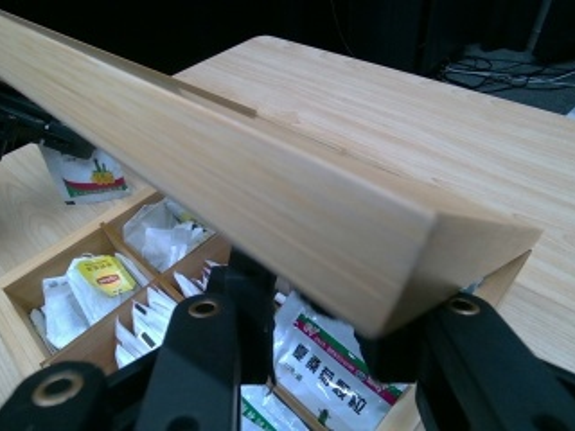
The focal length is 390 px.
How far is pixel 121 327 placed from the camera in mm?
207

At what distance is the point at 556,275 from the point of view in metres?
0.29

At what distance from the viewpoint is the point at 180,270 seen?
0.23 metres

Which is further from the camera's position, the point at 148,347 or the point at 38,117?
the point at 38,117

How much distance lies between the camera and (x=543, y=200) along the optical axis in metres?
0.35

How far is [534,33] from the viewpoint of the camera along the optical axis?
2.18 meters

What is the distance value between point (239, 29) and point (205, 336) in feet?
5.54

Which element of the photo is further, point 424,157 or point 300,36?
point 300,36

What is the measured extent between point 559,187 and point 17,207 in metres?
0.53

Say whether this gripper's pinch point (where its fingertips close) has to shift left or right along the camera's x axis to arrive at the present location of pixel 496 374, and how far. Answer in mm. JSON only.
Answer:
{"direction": "right", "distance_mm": 25}

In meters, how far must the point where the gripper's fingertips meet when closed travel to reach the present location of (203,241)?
0.14

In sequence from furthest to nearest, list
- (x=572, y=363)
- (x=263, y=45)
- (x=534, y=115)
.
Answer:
(x=263, y=45) > (x=534, y=115) > (x=572, y=363)

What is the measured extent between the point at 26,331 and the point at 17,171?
0.32 metres

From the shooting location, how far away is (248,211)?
62 mm

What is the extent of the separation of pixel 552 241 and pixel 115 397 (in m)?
0.35

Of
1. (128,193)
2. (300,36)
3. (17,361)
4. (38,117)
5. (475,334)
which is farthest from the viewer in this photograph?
(300,36)

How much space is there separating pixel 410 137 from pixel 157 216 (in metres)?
0.29

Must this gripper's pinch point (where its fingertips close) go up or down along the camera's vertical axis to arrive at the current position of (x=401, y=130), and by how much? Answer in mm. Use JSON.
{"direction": "up", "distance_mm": 102}

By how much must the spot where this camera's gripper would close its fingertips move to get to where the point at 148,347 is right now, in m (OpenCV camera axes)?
(-0.078, 0.062, 0.087)

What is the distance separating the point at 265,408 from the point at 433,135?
0.35m

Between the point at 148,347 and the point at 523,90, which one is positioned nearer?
the point at 148,347

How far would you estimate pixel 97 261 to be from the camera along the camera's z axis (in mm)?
247

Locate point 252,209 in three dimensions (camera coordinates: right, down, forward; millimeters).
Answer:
(-6, -1, 62)

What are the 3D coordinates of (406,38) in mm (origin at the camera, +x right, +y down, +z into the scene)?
(566, -842, 1865)

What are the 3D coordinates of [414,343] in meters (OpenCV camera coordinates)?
(0.025, 0.025, 0.078)

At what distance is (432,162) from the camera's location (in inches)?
15.59

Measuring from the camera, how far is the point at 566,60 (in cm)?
216.8
